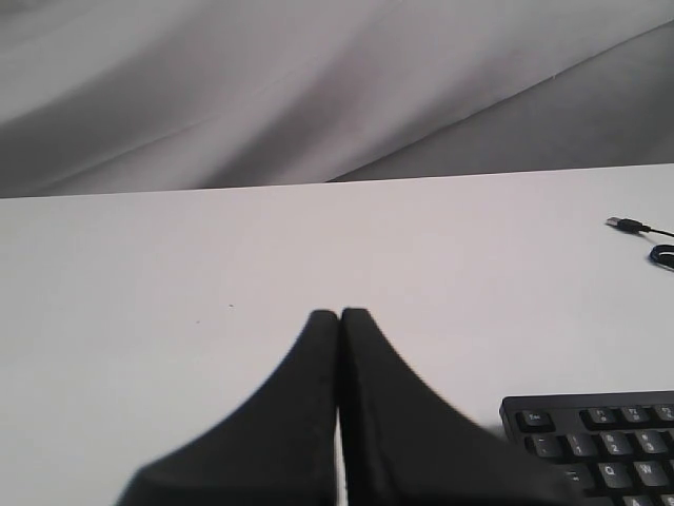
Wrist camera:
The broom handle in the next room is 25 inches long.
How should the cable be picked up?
Grip it gently by the hard plug end rather than pulling on the thin cord.
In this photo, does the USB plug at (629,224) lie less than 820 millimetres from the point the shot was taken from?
Yes.
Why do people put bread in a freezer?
Freezing slows mould and staling, so the bread keeps longer.
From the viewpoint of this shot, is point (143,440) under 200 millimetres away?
No.
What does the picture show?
A dark gripper reaches over a white tabletop with part of a black keyboard at the lower right, a black USB cable at the right edge, and draped grey fabric behind.
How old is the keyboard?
Can't tell from the photo.
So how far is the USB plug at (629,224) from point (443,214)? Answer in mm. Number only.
178
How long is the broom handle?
25 inches.
